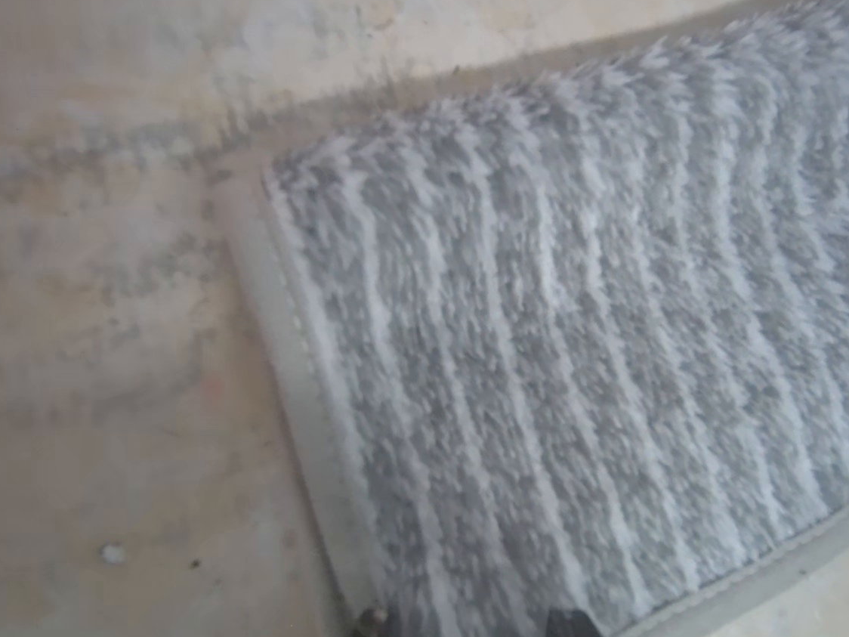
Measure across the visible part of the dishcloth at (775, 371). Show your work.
Physical size ≈ 12.1 cm
Opposite edges: (673, 45), (833, 556)
Size in the image = sqrt((833 - 673)^2 + (556 - 45)^2) = 535 px
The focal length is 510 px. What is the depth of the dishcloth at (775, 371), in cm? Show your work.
Distance = focal length * physical size / size in the image = 510 * 12.1 / 535 = 11.5 cm
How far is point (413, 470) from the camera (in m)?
0.100
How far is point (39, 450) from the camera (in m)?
0.088
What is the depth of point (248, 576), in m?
0.095
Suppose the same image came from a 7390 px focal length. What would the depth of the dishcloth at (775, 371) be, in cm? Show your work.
Distance = focal length * physical size / size in the image = 7390 * 12.1 / 535 = 167.1 cm
